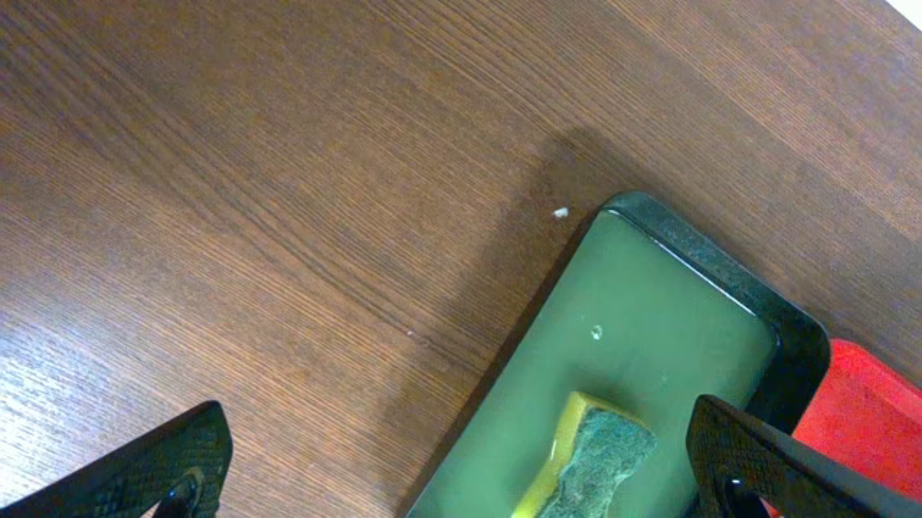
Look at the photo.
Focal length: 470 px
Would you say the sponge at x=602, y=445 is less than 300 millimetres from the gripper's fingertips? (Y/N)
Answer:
Y
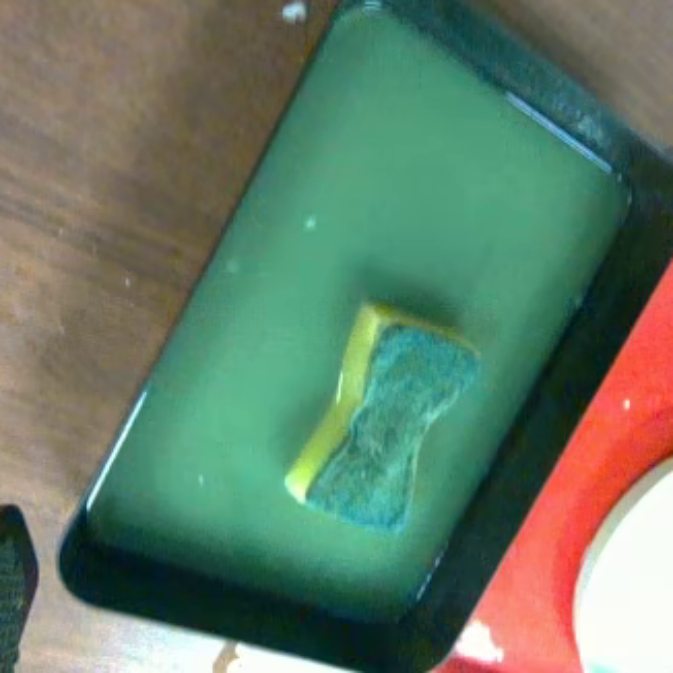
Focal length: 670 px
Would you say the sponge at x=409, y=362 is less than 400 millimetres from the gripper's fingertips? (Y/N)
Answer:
Y
